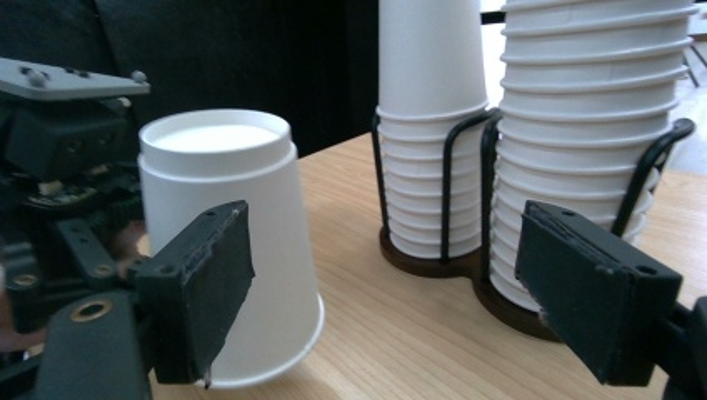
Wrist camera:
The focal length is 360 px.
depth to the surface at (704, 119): 216cm
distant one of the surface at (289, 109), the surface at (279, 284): the surface at (289, 109)
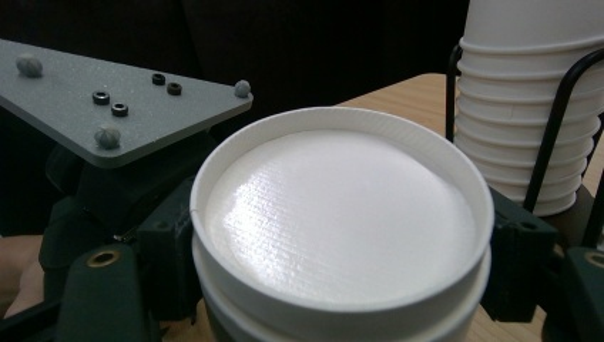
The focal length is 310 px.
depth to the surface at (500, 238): 7cm
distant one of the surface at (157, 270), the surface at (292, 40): the surface at (292, 40)
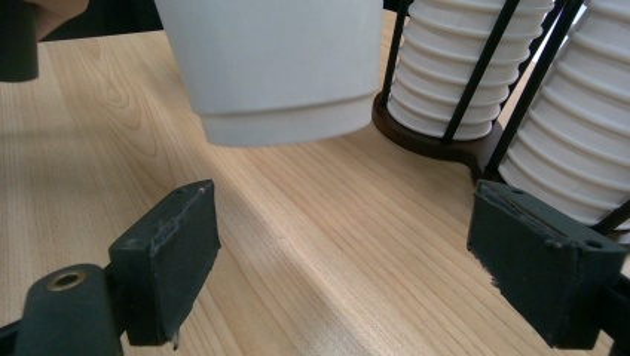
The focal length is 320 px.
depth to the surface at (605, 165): 16cm
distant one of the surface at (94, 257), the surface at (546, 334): the surface at (94, 257)
